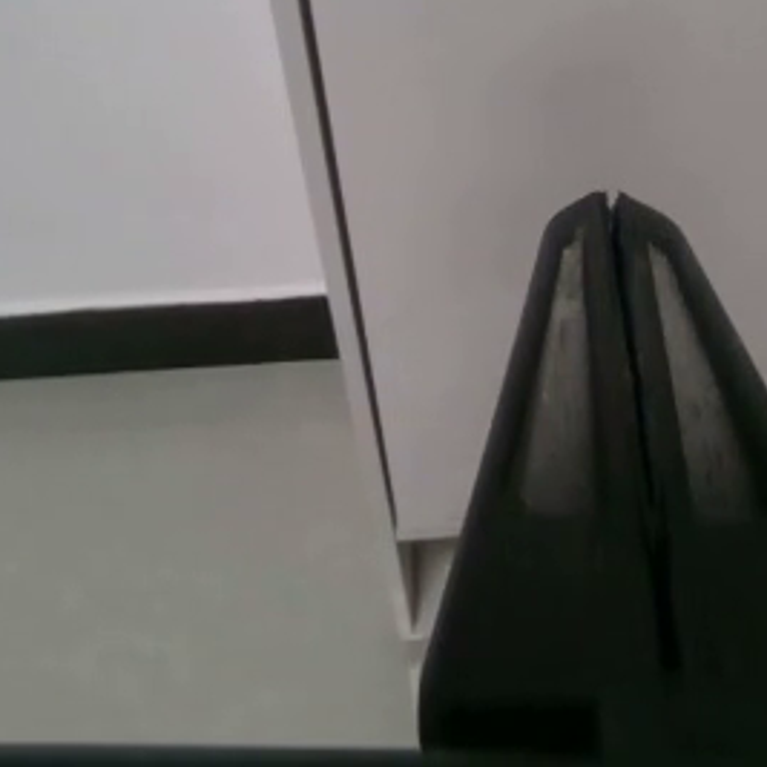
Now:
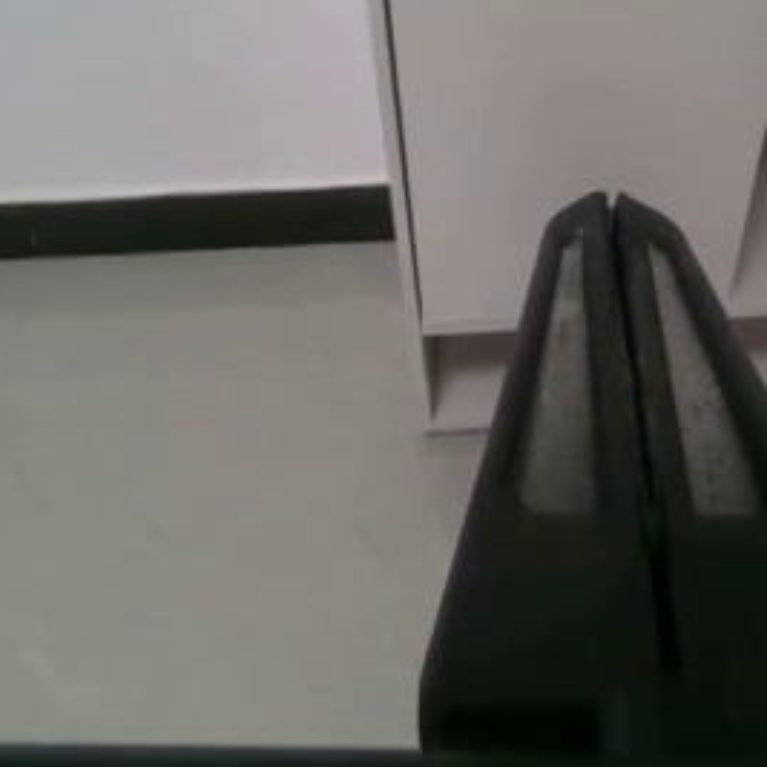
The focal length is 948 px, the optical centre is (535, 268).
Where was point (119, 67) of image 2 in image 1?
[6, 158]
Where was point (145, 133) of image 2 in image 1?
[47, 237]
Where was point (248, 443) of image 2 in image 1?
[171, 651]
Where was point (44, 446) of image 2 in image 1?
out of view
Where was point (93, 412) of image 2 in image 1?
out of view
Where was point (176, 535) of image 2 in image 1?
out of view
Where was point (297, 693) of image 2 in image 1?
out of view
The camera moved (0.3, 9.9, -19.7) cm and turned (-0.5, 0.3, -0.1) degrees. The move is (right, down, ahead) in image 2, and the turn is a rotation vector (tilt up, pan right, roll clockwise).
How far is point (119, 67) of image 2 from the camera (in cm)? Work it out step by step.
In image 1: (6, 158)
Lens distortion: small
With the camera's turn undone = (6, 158) rotated by (0.5, -0.3, 0.1) degrees = (-1, 148)
Parallax in x = -1 - 119 = -120 px
Pixels from centre = -1 - 535 = -536 px
Depth = (focal length · move right - pixels from centre · move ahead) / parallax = (948 · 0.3 - (-536) · (-19.7)) / (-120) = (284.4 - 10559.2) / (-120) = -10274.8 / (-120) = 85.6 cm
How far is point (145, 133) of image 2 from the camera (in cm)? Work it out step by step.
In image 1: (47, 237)
Lens distortion: small
With the camera's turn undone = (47, 237) rotated by (0.5, -0.3, 0.1) degrees = (41, 228)
Parallax in x = 41 - 145 = -104 px
Pixels from centre = 41 - 535 = -494 px
Depth = (focal length · move right - pixels from centre · move ahead) / parallax = (948 · 0.3 - (-494) · (-19.7)) / (-104) = (284.4 - 9731.8) / (-104) = -9447.4 / (-104) = 90.8 cm
